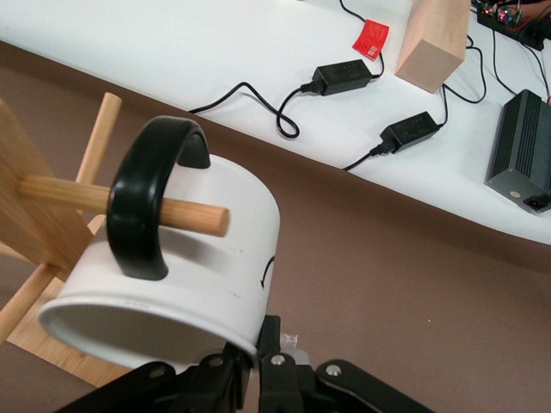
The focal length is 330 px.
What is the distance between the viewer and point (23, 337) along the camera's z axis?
1.127 ft

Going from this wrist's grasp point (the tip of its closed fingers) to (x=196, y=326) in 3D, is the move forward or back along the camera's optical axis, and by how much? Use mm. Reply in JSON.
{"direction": "back", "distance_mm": 48}

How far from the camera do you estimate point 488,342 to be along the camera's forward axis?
0.49m

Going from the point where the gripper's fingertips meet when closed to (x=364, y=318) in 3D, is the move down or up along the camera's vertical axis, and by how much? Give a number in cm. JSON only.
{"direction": "down", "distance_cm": 8.6}

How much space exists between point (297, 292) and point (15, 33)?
567 millimetres

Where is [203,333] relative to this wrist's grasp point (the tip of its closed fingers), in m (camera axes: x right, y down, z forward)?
(-0.029, 0.004, 0.013)

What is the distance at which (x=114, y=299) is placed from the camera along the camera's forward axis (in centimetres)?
11.1

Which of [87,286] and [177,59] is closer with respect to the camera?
[87,286]

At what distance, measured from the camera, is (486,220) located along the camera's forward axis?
0.60 m

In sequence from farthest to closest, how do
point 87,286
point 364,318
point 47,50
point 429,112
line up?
point 429,112
point 47,50
point 364,318
point 87,286

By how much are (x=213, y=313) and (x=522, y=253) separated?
2.113 feet

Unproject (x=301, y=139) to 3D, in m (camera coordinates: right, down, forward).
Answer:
(0.039, -0.118, 0.560)

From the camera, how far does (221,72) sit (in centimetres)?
57.1

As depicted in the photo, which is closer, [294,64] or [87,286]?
[87,286]

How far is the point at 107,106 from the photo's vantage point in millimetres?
204

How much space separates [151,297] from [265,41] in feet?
2.04

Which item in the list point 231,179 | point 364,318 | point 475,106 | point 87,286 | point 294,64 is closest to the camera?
point 87,286

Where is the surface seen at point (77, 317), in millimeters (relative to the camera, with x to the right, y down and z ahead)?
(-94, 50, 154)

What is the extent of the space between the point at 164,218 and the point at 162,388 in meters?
0.05

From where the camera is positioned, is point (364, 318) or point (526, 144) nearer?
point (364, 318)

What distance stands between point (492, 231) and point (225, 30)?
0.60 meters

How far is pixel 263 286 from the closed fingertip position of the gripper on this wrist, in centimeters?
3.3

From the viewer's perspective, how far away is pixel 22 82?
45.8 centimetres

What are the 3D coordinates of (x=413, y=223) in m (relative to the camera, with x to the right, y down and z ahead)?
(0.220, 0.021, 0.540)

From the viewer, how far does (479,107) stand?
2.372ft

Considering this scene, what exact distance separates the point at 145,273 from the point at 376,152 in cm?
53.0

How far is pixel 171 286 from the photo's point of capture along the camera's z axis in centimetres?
11.8
